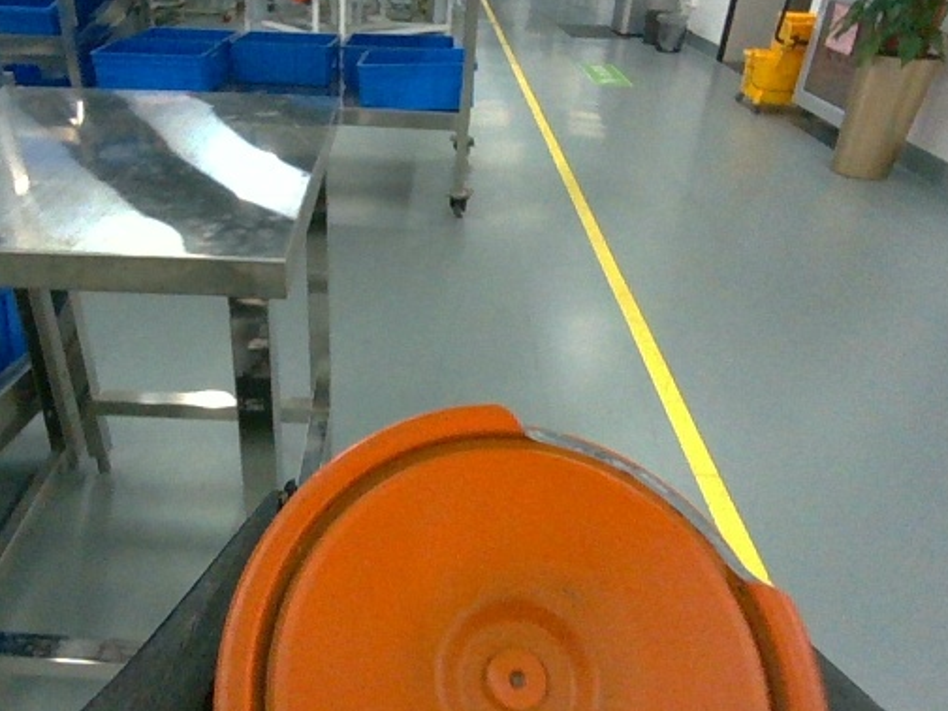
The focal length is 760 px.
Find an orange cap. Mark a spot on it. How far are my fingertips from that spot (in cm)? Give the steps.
Where the fingertips would meet: at (440, 512), depth: about 10.1 cm
Orange cap: at (520, 616), depth: about 6.6 cm
Ahead = object depth - fingertip depth = 6.6 - 10.1 = -3.5 cm
Right of the fingertips: about 0.4 cm
Down from the fingertips: about 0.1 cm
Distance = sqrt(ahead^2 + right^2 + down^2) = sqrt((-3.5)^2 + 0.4^2 + 0.1^2) = 3.5 cm
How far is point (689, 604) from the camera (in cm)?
7.0
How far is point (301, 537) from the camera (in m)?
0.07
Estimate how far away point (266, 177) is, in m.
0.88
